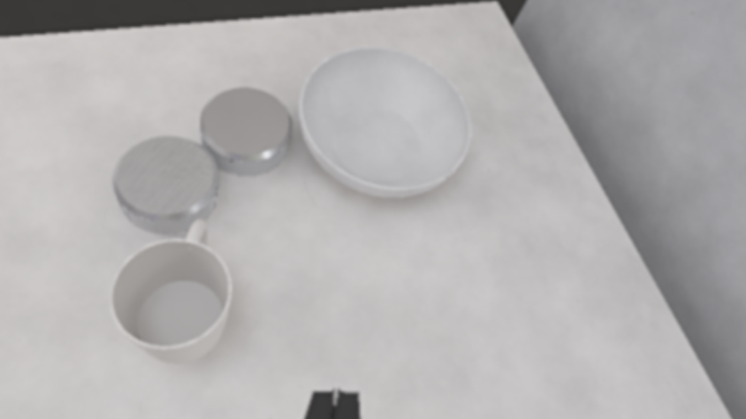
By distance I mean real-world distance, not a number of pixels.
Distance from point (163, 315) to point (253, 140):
0.169 m
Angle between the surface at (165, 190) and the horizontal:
0°
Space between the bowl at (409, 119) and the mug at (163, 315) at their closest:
0.114 m
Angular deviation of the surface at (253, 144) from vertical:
90°
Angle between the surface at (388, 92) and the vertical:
54°
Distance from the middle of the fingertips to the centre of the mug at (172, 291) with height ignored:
0.134 m
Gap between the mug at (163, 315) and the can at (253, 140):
0.074 m
